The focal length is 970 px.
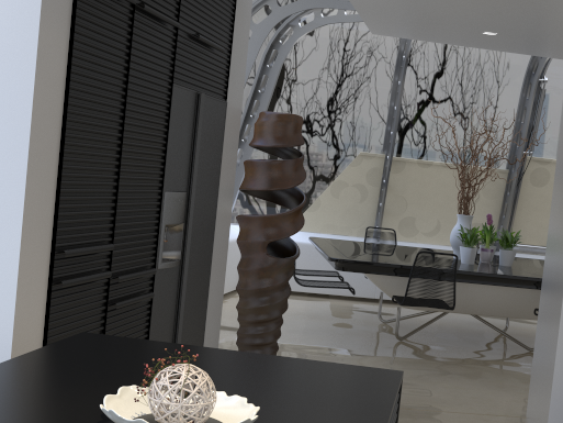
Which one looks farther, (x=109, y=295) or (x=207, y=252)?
(x=207, y=252)

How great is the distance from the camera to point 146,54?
15.3 feet

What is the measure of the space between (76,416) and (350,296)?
9.33m

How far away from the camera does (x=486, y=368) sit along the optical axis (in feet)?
25.6

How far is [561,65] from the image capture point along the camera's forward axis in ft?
36.5

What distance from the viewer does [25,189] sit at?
11.9 feet

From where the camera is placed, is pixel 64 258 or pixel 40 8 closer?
pixel 40 8

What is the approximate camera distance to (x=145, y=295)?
4.90 meters

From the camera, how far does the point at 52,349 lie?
2788mm

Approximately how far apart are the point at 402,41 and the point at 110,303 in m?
7.16

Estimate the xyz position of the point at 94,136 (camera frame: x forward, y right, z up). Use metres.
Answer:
(4.17, -0.77, 0.31)

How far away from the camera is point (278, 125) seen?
6.86 m

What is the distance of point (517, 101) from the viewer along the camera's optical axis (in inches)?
447

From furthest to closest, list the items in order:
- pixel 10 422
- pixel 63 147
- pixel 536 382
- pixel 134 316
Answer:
pixel 536 382 > pixel 134 316 > pixel 63 147 > pixel 10 422

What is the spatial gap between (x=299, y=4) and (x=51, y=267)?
617 cm

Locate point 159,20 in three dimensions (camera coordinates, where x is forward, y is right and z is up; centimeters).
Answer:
(478, -57, 91)

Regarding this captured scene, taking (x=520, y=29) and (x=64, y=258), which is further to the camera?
(x=520, y=29)

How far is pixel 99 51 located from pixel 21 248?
0.95 m

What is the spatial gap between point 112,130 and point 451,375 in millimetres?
3993

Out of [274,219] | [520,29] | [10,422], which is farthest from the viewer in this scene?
[520,29]

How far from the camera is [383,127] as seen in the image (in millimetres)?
11450

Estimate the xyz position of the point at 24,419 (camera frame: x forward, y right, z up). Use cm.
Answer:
(206, -52, -43)

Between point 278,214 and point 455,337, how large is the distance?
3.23 meters
